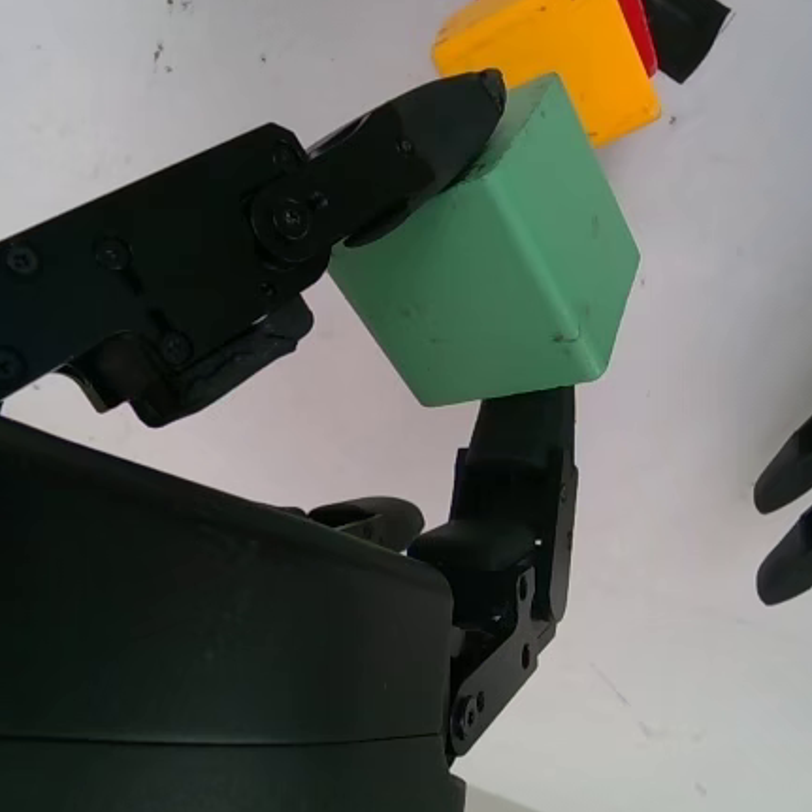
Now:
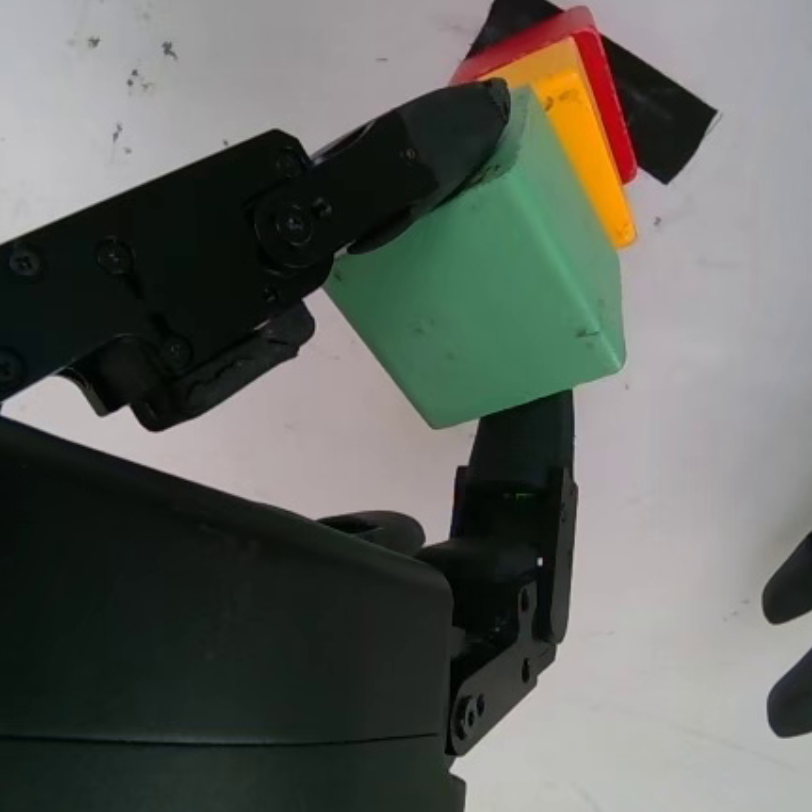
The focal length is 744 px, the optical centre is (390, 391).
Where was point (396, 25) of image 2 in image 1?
out of view
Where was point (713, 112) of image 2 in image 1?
[726, 10]
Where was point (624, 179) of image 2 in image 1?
[648, 72]
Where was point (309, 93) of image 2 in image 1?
[342, 6]
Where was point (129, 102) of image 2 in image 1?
[168, 20]
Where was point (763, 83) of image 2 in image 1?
out of view
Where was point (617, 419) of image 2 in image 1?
[633, 315]
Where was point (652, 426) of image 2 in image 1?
[666, 321]
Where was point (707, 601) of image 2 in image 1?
[716, 488]
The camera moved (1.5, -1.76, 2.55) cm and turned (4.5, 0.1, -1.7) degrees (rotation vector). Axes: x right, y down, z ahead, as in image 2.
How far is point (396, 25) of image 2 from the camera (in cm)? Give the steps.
Match in image 1: out of view, so can't triangulate
Estimated depth ≈ 26.0 cm
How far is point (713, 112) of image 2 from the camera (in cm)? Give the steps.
Match in image 1: (726, 10)
Lens distortion: small
Without the rotation = (726, 10) rotated by (-4.5, -0.1, 1.7) degrees = (723, 91)
Disparity in y = 91 − 112 = -21 px
Pixels from centre = 91 − 391 = -300 px
Depth = (focal length × move down − pixels from centre × move ahead) ÷ disparity = (744 × (-1.76) − (-300) × 2.55) ÷ (-21) = (-1309.44 − (-765)) ÷ (-21) = -544.44 ÷ (-21) = 25.9 cm
